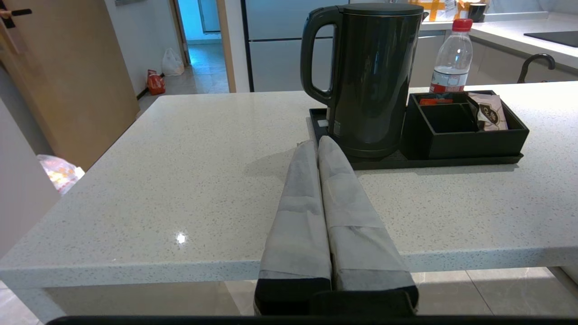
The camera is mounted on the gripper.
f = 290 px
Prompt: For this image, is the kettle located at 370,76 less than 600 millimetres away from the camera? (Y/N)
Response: Y.

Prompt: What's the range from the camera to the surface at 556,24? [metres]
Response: 1.72 metres.

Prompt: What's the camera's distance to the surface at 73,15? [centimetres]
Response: Estimated at 214 centimetres.

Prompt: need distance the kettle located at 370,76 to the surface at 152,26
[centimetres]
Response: 466 centimetres or so.

